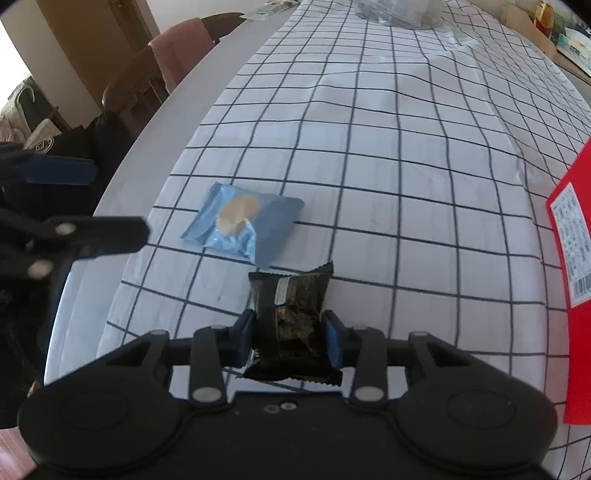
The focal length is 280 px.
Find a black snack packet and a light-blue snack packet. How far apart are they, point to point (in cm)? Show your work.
Black snack packet: at (291, 307), depth ≈ 12.8 cm
Light-blue snack packet: at (240, 225), depth ≈ 19.4 cm
Gap across the image ≈ 5.8 cm
Depth gap = 19.4 − 12.8 = 6.6 cm
Total distance = √(gap across the image² + depth gap²) = √(5.8² + 6.6²) = 8.8 cm
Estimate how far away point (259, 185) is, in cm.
23.1
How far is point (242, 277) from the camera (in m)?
0.196
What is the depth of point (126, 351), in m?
0.071
